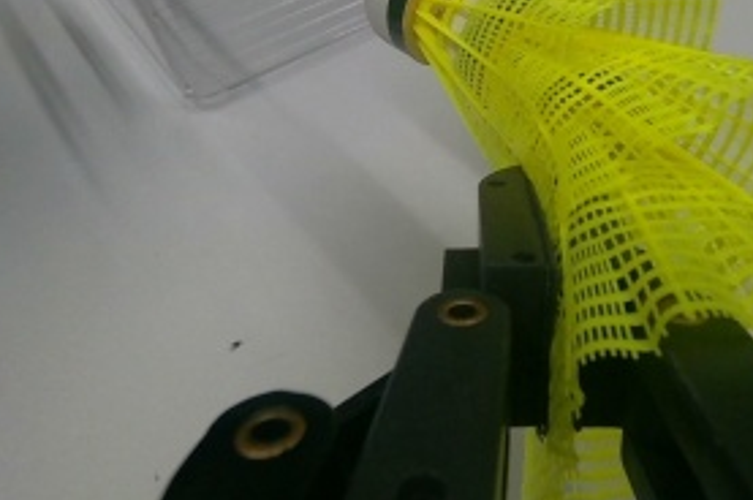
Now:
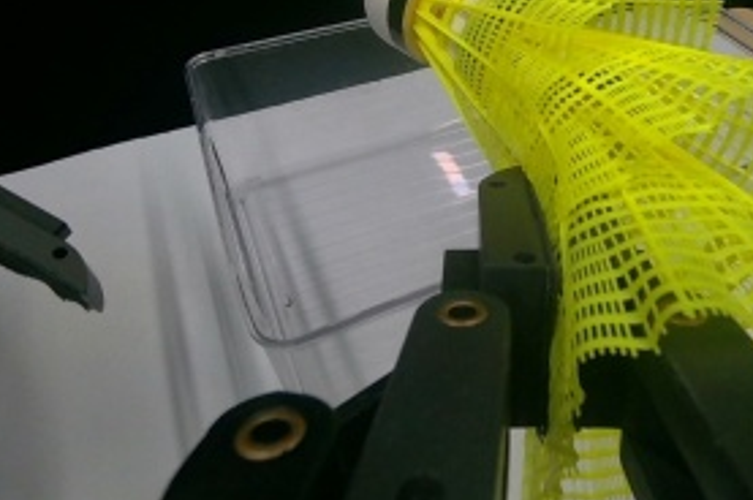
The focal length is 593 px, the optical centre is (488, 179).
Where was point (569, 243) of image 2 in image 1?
moved
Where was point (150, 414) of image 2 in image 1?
[21, 114]
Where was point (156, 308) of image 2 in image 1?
[9, 47]
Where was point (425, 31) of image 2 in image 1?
moved
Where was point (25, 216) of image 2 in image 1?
out of view
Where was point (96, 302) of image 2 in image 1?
out of view
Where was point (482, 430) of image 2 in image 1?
on the gripper
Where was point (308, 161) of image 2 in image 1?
out of view
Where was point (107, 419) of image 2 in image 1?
out of view
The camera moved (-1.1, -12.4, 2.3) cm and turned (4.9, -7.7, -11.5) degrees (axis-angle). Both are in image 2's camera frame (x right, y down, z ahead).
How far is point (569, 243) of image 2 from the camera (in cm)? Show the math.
Same point in image 1: it moved, so can't triangulate
Depth ≈ 8.3 cm
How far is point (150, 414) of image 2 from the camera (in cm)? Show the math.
Same point in image 1: (21, 114)
Lens distortion: small
Without the rotation = (21, 114) rotated by (-4.9, 7.7, 11.5) degrees = (157, 93)
Parallax in y = 93 − 414 = -321 px
Pixels from centre = 93 − 179 = -86 px
Depth = (focal length × move down − pixels from centre × move ahead) ÷ parallax = (593 × (-12.4) − (-86) × 2.3) ÷ (-321) = (-7353.2 − (-197.8)) ÷ (-321) = -7155.4 ÷ (-321) = 22.3 cm
